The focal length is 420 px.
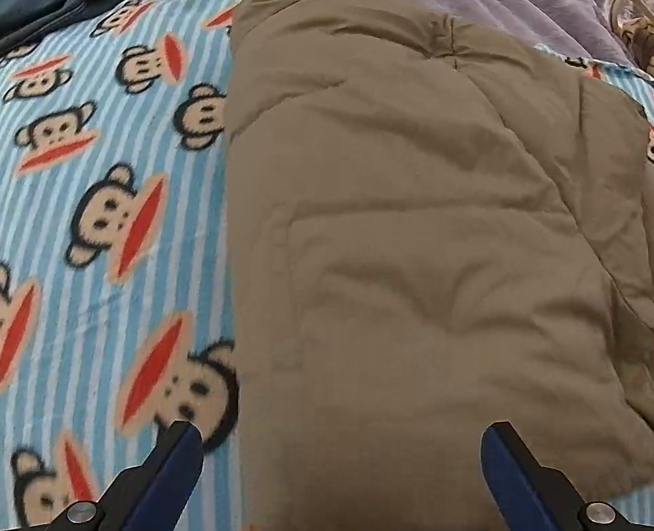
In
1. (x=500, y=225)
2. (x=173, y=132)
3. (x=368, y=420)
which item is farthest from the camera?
(x=173, y=132)

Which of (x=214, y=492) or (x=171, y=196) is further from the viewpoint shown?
(x=171, y=196)

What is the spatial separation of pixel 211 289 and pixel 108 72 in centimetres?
25.5

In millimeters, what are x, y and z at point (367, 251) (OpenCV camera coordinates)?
(15, -5, 156)

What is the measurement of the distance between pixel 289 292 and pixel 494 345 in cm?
7.8

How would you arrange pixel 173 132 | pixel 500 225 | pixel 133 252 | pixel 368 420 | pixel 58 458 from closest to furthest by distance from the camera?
pixel 368 420 → pixel 500 225 → pixel 58 458 → pixel 133 252 → pixel 173 132

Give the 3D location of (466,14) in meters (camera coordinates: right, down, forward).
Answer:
(0.174, -0.331, 0.454)

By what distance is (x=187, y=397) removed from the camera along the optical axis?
0.218m

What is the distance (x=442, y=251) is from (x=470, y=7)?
48.8 cm

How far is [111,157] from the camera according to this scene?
0.925 feet

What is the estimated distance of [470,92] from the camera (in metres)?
0.191

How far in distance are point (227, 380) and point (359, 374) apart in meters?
0.112

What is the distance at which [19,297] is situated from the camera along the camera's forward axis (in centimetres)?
22.7

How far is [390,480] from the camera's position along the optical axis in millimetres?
127

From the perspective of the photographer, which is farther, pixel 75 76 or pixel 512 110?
pixel 75 76

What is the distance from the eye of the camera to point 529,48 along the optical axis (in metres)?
0.213

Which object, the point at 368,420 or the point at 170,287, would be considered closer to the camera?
the point at 368,420

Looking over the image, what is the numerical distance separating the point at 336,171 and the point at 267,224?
3.6 cm

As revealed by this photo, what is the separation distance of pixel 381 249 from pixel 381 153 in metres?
0.044

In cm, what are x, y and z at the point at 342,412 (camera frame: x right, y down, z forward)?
(0.5, 5.0, 13.6)

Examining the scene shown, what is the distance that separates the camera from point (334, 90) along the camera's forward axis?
184 mm

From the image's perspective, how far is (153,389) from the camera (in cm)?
21.7

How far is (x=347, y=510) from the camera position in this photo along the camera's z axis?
13.1 cm
